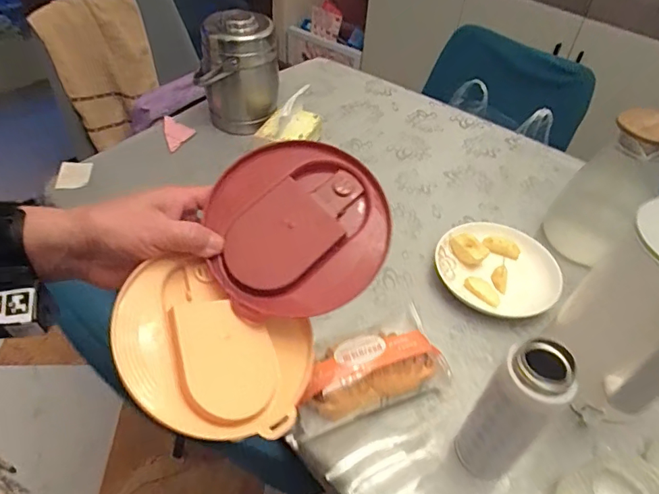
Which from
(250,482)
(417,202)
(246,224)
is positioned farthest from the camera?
(250,482)

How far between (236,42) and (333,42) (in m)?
1.576

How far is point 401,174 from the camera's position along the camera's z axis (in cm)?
94.0

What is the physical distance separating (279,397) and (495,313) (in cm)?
43.6

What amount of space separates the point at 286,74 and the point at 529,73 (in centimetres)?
60.2

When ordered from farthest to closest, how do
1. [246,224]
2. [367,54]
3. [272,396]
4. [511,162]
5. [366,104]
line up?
[367,54], [366,104], [511,162], [246,224], [272,396]

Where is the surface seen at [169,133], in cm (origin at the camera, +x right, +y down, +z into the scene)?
(-31.7, -22.4, 95.9)

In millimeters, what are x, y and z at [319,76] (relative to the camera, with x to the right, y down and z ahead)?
(-25, -441, 1254)

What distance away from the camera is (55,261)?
13.53 inches

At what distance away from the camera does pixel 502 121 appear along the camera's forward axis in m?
1.242

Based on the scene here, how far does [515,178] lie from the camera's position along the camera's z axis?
945 mm

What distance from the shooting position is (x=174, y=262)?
37.7 centimetres

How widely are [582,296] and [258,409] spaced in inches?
17.16

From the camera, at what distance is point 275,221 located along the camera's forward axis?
15.31 inches

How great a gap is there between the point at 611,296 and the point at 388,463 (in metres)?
0.303

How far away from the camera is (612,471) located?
20.53 inches

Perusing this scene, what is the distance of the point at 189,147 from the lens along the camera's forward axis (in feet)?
3.185

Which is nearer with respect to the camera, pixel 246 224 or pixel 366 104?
pixel 246 224

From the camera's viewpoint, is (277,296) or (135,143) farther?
(135,143)

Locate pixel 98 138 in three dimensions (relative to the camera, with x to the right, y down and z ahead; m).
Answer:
(-0.593, -0.279, 1.246)

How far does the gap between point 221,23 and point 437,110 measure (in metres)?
0.509

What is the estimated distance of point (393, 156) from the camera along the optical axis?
976mm
